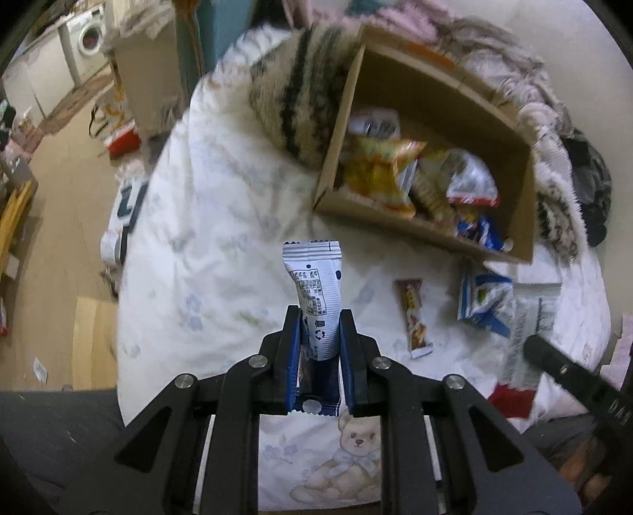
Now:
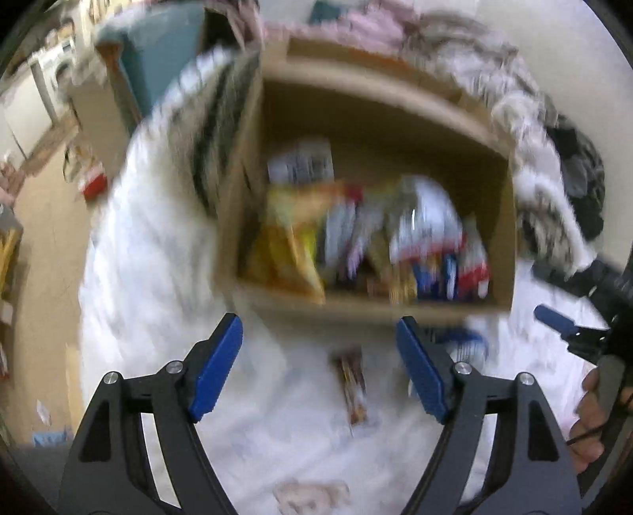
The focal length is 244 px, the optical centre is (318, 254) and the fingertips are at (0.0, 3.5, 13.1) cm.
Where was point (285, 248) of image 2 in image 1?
[383, 172]
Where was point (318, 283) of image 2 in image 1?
[404, 203]
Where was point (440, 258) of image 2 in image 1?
[477, 215]
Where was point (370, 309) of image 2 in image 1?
[440, 228]
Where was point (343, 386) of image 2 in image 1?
[405, 312]
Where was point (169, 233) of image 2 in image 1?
[246, 161]
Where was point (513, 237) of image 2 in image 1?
[533, 210]
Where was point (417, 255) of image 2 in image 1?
[465, 202]
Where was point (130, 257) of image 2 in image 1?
[203, 176]
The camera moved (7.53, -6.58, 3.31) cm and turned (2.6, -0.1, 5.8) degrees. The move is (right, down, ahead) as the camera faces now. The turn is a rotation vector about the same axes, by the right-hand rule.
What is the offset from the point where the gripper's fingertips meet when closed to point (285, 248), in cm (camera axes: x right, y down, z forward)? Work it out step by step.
In image 1: (383, 172)
Lens distortion: small
With the camera's turn undone = (383, 172) rotated by (-2.6, 0.1, -5.8) degrees = (375, 178)
Shift in x = 375 - 285 = 90 px
Pixels from centre = 375 - 318 = 57 px
Depth = (focal length * move right - pixels from centre * move ahead) / shift = (244 * 7.53 - 57 * 3.31) / 90 = (1837.32 - 188.67) / 90 = 1648.65 / 90 = 18.3 cm
Right of the camera = (x - centre x) * depth / focal length = (285 - 318) * 18.3 / 244 = -2.5 cm
Down from the camera = (y - centre y) * depth / focal length = (248 - 254) * 18.3 / 244 = -0.5 cm
From the fingertips = (right, down, depth) - fingertips = (-2.5, -0.5, 18.3) - (0.0, 3.5, 13.1) = (-2.5, -4.0, 5.2) cm
Would the fingertips close on that exact spot? no
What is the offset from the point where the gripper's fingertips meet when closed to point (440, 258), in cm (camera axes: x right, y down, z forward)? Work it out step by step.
In image 1: (477, 215)
Lens distortion: too large to triangulate
Estimated depth: about 24.2 cm
Right of the camera: about 13.4 cm
Down from the camera: about 0.5 cm
From the fingertips = (right, down, depth) - fingertips = (13.4, 0.5, 24.2) - (0.0, 3.5, 13.1) = (13.4, -3.0, 11.1) cm
Would the fingertips close on that exact spot? no
